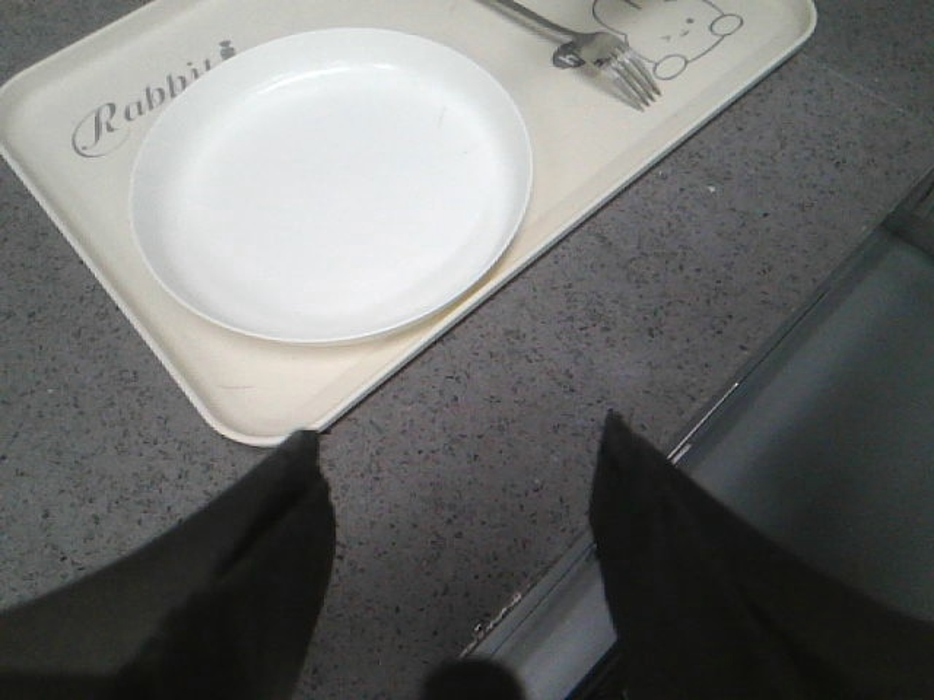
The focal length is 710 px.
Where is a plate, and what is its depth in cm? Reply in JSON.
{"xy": [332, 185], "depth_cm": 34.8}
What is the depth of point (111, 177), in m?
0.36
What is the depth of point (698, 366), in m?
0.30
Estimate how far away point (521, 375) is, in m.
0.30
